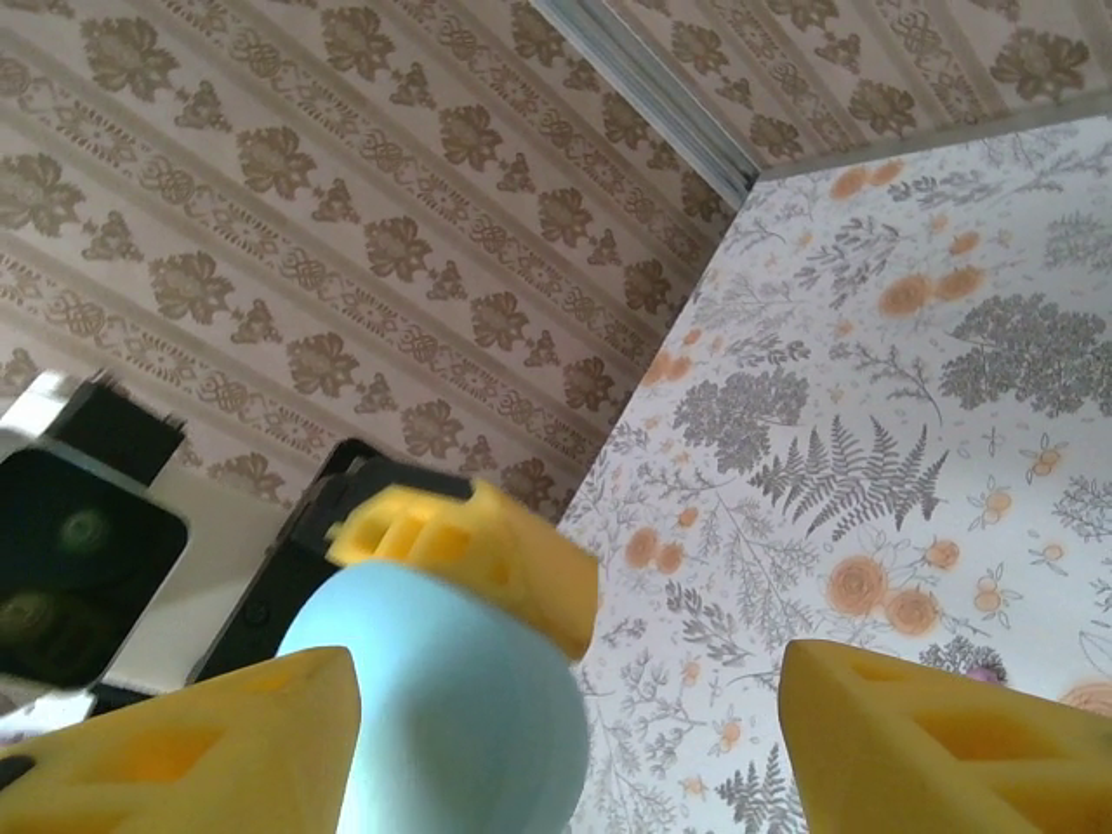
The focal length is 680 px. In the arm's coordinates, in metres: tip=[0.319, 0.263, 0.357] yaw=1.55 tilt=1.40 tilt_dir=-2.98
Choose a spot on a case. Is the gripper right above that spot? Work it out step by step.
Case: pixel (456, 721)
Going straight down, the gripper lands: below the image
Offset right in the image ≈ -0.014 m
Offset up in the image ≈ -0.004 m
Image right, in the arm's axes = (cos(yaw), sin(yaw)) = (cos(1.55), sin(1.55)) = (0.021, 1.000)
Image up, in the arm's axes = (-sin(yaw), cos(yaw)) = (-1.000, 0.021)
Move = offset right × image right + offset up × image up = -0.014 × (0.021, 1.000) + (-0.004) × (-1.000, 0.021) = (0.004, -0.014) m
Target = tip + move = (0.319, 0.263) + (0.004, -0.014) = (0.323, 0.249) m
Distance to move = √(0.004² + (-0.014)²) = 0.015 m
Lined up (within 0.02 m)? 0.015 < 0.02, so yes
